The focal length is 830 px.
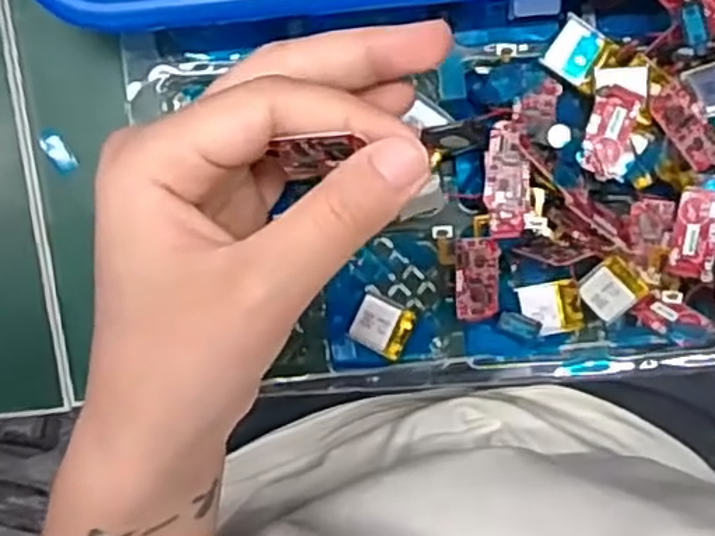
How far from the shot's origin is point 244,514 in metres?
0.431

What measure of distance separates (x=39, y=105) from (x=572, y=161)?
0.609 ft

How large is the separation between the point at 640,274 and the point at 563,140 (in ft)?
0.182

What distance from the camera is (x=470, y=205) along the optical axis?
11.42 inches

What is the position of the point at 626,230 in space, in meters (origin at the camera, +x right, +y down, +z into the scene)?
(0.093, -0.013, 0.289)

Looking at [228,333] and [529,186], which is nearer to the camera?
[228,333]

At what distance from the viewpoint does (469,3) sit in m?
0.289

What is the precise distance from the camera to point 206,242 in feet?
0.689

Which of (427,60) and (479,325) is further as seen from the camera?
(479,325)

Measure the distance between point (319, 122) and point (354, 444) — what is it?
26.2 centimetres

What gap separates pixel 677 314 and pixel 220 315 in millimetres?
177

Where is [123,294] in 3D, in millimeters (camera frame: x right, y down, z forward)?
(-59, 7, 213)

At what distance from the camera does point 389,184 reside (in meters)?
0.203

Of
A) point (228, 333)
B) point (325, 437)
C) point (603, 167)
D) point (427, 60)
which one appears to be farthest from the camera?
point (325, 437)

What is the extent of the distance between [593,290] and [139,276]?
16.1cm

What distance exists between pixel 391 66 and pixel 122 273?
91 millimetres

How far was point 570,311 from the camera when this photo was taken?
0.295 m

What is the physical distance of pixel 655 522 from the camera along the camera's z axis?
0.280 metres

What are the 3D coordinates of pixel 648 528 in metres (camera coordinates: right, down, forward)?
(0.099, 0.089, 0.277)

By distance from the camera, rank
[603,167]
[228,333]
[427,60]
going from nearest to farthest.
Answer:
[228,333] < [427,60] < [603,167]

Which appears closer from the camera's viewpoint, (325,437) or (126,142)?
(126,142)

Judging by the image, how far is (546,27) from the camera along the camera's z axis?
0.293 m

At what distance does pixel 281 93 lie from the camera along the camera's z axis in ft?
0.689
